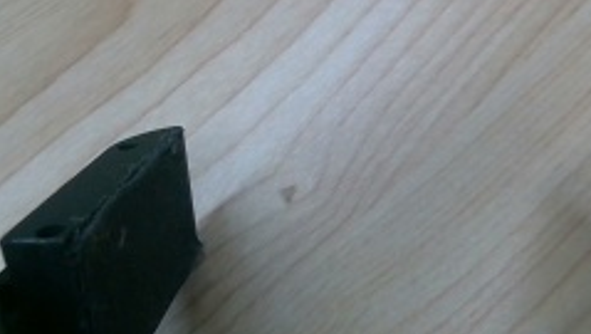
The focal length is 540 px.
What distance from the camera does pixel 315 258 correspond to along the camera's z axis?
102 mm

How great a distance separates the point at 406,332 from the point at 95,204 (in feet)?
0.186

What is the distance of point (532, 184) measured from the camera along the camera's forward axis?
0.102 meters

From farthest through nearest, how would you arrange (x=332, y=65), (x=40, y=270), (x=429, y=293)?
1. (x=332, y=65)
2. (x=429, y=293)
3. (x=40, y=270)

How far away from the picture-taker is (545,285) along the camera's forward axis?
94 millimetres

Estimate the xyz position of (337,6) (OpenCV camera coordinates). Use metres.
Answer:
(0.010, -0.037, 0.123)

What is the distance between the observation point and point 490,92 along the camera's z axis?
0.109 metres

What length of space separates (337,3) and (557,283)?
77 mm

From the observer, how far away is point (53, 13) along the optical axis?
0.431ft

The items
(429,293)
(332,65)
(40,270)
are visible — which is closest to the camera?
(40,270)

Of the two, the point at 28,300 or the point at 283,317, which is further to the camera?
the point at 283,317

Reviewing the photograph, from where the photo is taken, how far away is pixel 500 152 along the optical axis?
0.342 feet

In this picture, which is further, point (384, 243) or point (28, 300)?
point (384, 243)

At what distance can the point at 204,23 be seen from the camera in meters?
0.125

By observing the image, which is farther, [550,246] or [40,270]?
[550,246]

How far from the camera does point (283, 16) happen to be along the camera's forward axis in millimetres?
124

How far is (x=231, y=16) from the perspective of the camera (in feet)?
0.411

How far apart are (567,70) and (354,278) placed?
6.4cm

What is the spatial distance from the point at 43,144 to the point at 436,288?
85 mm

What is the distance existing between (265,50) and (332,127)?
0.080 ft

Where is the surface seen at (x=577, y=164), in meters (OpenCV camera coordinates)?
(0.057, -0.001, 0.102)

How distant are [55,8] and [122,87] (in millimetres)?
29

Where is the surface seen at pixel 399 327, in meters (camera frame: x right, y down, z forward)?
(0.019, 0.029, 0.095)
